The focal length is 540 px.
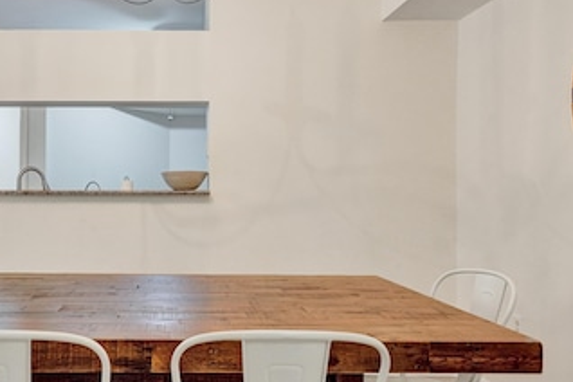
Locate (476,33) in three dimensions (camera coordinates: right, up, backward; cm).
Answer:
(109, 95, -350)

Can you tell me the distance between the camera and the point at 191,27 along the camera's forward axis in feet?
15.7

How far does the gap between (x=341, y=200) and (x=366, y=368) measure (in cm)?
224

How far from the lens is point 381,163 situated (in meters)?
3.62

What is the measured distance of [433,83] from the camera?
3674 mm

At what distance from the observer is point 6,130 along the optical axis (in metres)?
5.04

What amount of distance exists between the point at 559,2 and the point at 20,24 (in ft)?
13.1

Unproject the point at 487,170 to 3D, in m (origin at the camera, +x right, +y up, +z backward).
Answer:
(1.10, 0.13, -3.40)

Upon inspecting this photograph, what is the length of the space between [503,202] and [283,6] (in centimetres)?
171

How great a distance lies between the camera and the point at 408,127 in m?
3.65

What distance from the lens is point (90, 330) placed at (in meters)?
1.32

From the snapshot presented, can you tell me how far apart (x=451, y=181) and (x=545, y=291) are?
3.16ft

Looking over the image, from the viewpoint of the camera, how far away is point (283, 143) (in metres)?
3.49

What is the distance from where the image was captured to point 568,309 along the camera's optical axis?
2.79 m

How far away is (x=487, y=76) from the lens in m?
3.39

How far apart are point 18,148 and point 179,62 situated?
262 cm

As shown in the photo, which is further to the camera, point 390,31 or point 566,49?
point 390,31

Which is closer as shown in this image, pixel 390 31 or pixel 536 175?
pixel 536 175

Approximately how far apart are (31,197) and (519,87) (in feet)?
9.32

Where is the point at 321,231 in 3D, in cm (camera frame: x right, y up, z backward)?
(19, -25, -355)
